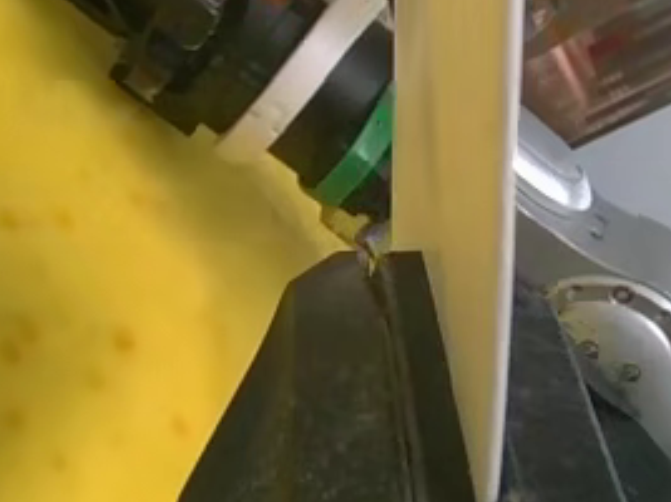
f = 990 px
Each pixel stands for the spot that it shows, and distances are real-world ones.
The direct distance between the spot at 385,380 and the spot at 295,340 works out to 0.8cm.
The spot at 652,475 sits 6.8cm from the camera.
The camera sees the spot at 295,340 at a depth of 7.4cm.
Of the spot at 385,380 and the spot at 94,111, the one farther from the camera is the spot at 94,111.
